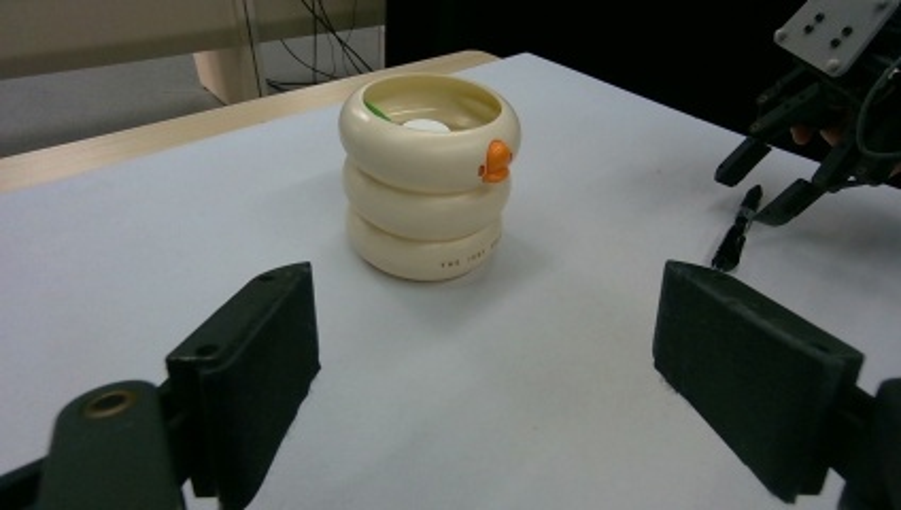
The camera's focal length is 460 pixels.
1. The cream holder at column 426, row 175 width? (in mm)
about 94 mm
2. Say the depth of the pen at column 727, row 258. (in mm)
about 320 mm
